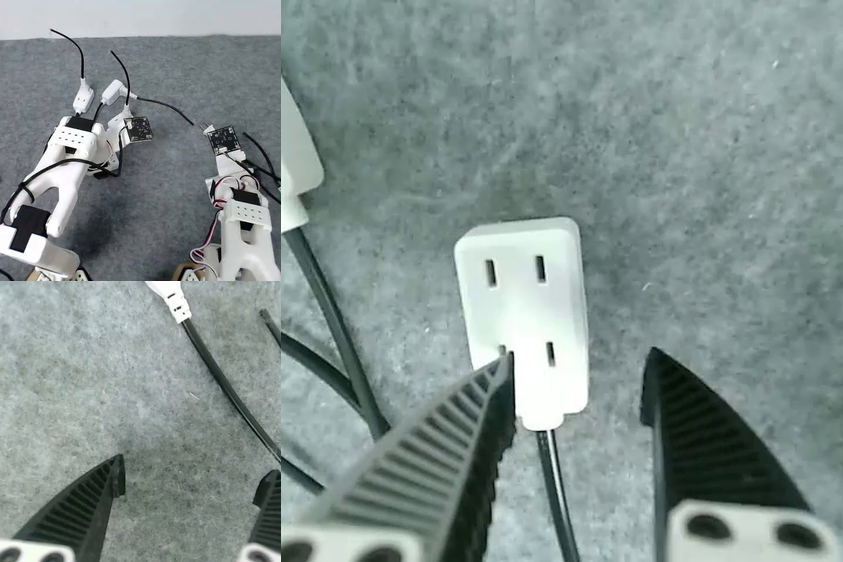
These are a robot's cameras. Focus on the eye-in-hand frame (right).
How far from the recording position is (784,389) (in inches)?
6.42

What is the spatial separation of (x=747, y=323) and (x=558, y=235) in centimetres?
6.2

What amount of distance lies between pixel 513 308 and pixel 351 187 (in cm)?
5.7

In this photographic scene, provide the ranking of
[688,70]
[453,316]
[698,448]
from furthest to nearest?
[453,316] > [688,70] > [698,448]

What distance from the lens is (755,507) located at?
80 mm

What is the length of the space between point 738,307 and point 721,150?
0.05 metres

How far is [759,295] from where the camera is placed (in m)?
0.15

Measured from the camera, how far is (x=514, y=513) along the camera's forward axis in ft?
0.62

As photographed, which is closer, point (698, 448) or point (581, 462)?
point (698, 448)

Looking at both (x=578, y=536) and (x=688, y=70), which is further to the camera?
(x=578, y=536)

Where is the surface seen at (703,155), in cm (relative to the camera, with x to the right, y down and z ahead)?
(3.6, -3.2, 13.5)

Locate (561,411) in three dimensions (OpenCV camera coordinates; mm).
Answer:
(0, 38, 157)

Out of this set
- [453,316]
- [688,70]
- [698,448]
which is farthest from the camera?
[453,316]

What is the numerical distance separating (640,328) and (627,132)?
5.7 cm

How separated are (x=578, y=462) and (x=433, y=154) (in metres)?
0.11

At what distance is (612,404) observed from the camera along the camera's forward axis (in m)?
0.17

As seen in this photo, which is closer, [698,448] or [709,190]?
[698,448]

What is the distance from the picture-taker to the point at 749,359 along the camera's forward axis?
0.16m

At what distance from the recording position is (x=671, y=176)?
0.449 feet

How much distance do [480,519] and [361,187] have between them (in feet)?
0.32

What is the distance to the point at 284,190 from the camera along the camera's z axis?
139 mm

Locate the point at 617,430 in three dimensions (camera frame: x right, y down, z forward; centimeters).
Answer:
(1.8, 4.9, 17.4)

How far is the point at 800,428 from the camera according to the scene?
16.9 cm
